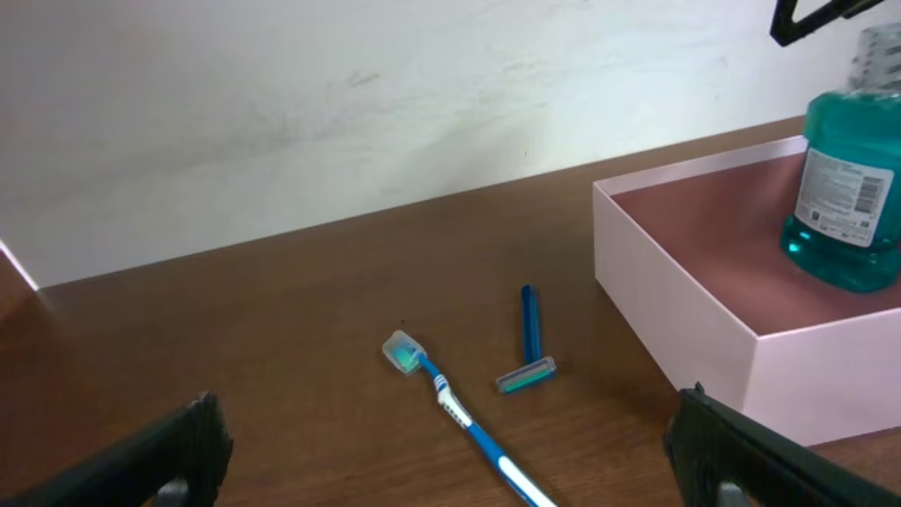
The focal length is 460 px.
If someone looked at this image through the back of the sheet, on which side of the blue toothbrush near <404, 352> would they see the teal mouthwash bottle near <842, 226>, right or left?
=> left
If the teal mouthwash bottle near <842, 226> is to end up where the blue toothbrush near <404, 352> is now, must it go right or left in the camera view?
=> left
